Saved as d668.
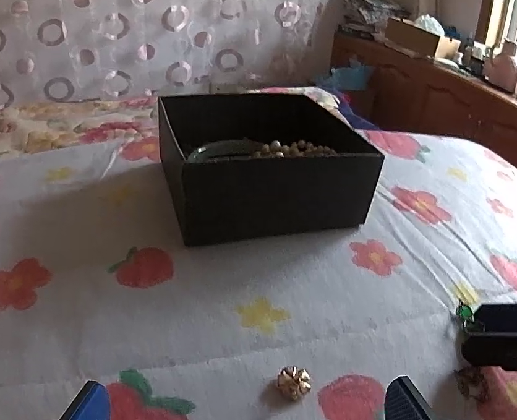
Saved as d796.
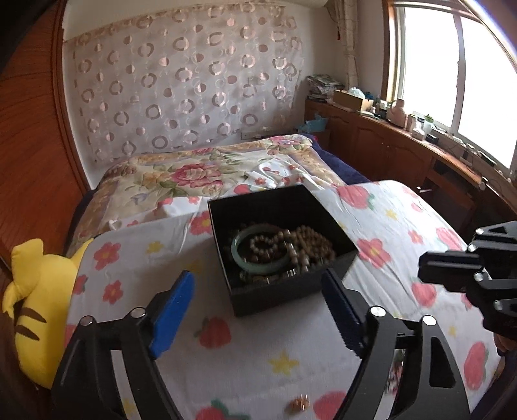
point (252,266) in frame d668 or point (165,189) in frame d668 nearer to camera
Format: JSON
{"result": "point (252,266) in frame d668"}
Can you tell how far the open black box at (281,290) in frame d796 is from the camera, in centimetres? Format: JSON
{"result_cm": 16.6}
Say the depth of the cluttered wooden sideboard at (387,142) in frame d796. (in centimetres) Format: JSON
{"result_cm": 115.9}
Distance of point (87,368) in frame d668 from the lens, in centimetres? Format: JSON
{"result_cm": 14.8}
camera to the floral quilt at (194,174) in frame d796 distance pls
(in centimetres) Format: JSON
{"result_cm": 96.1}
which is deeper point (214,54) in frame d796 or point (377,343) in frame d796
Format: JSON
{"result": "point (214,54) in frame d796"}
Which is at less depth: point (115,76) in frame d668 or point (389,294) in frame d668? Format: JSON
{"result": "point (389,294) in frame d668"}
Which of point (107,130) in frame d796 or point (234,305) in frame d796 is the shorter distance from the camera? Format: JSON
{"result": "point (234,305) in frame d796"}
